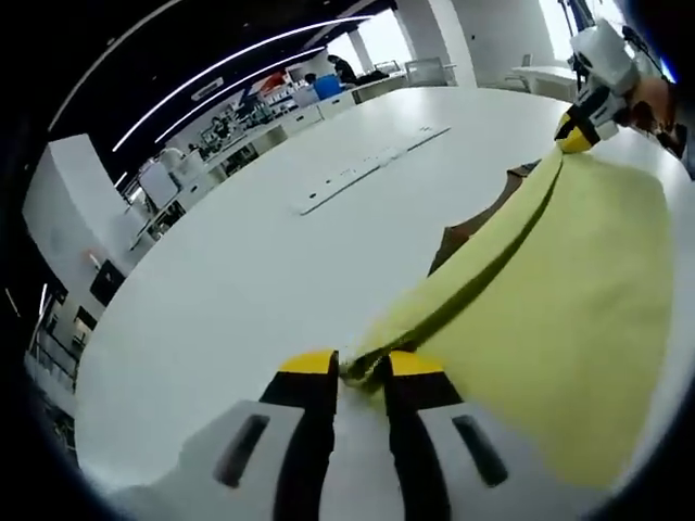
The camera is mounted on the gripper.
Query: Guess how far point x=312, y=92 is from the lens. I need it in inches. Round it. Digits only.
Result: 81
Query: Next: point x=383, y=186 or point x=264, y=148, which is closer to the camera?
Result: point x=383, y=186
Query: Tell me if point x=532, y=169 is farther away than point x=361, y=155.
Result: no
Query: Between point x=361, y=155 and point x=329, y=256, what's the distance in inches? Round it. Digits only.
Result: 9
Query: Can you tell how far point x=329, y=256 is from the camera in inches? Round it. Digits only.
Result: 8
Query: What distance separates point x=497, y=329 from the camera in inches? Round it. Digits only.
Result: 4
